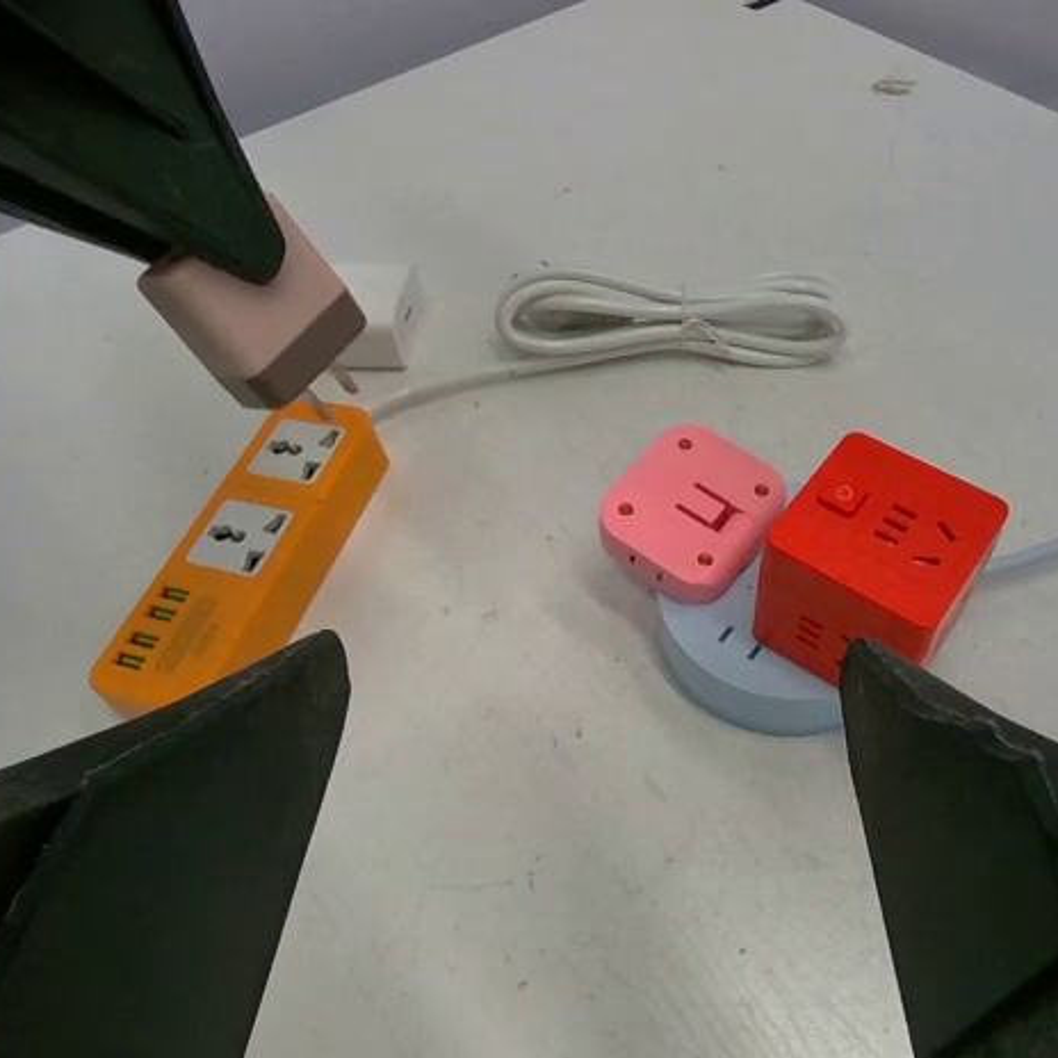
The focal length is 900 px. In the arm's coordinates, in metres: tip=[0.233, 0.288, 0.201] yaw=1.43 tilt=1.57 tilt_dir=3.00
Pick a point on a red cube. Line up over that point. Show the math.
Red cube: at (879, 552)
Going straight down, the gripper lands at: (643, 963)
Error right in the image: about 0.078 m
Error up in the image: about 0.094 m
Image right, in the arm's axes = (cos(yaw), sin(yaw)) = (cos(1.43), sin(1.43)) = (0.140, 0.990)
Image up, in the arm's axes = (-sin(yaw), cos(yaw)) = (-0.990, 0.140)
Move = error right * image right + error up * image up = 0.078 * (0.140, 0.990) + 0.094 * (-0.990, 0.140) = (-0.082, 0.090) m
New position = tip + move = (0.233, 0.288) + (-0.082, 0.090) = (0.151, 0.378) m
Distance to move = sqrt((-0.082)^2 + 0.090^2) = 0.122 m
Lined up already (within 0.02 m)? 0.122 >= 0.02, so no
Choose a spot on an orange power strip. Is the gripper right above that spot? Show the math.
Orange power strip: at (229, 598)
Going straight down, the gripper lands at: (643, 963)
Error right in the image: about -0.160 m
Error up in the image: about 0.127 m
Image right, in the arm's axes = (cos(yaw), sin(yaw)) = (cos(1.43), sin(1.43)) = (0.140, 0.990)
Image up, in the arm's axes = (-sin(yaw), cos(yaw)) = (-0.990, 0.140)
Move = error right * image right + error up * image up = -0.160 * (0.140, 0.990) + 0.127 * (-0.990, 0.140) = (-0.148, -0.141) m
New position = tip + move = (0.233, 0.288) + (-0.148, -0.141) = (0.085, 0.147) m
Distance to move = sqrt((-0.148)^2 + (-0.141)^2) = 0.204 m
Lined up (within 0.02 m)? 0.204 >= 0.02, so no
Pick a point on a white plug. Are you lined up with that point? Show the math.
White plug: at (386, 290)
Going straight down, the gripper lands at: (643, 963)
Error right in the image: about -0.128 m
Error up in the image: about 0.314 m
Image right, in the arm's axes = (cos(yaw), sin(yaw)) = (cos(1.43), sin(1.43)) = (0.140, 0.990)
Image up, in the arm's axes = (-sin(yaw), cos(yaw)) = (-0.990, 0.140)
Move = error right * image right + error up * image up = -0.128 * (0.140, 0.990) + 0.314 * (-0.990, 0.140) = (-0.329, -0.083) m
New position = tip + move = (0.233, 0.288) + (-0.329, -0.083) = (-0.096, 0.205) m
Distance to move = sqrt((-0.329)^2 + (-0.083)^2) = 0.339 m
Lined up (within 0.02 m)? 0.339 >= 0.02, so no
